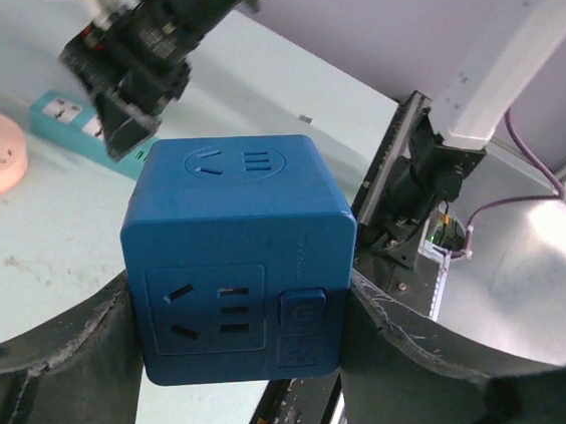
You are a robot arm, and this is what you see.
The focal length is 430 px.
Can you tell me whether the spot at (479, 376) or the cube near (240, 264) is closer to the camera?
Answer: spot at (479, 376)
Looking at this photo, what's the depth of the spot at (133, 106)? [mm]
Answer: 381
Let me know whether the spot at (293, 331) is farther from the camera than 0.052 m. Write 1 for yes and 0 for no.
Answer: 1
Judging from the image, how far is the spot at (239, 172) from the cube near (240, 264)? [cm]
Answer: 2.9
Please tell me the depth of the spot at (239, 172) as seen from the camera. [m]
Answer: 0.123
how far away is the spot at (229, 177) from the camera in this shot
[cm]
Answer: 12.0
